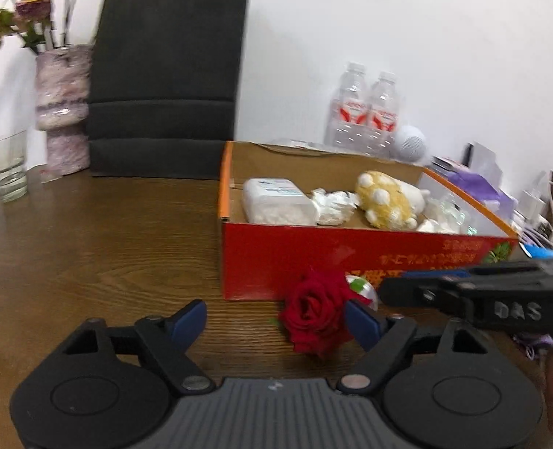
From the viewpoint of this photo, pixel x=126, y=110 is 13.9 inches away.
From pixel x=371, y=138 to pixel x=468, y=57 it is 14.6 inches.
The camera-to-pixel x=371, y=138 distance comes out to 18.9 inches.
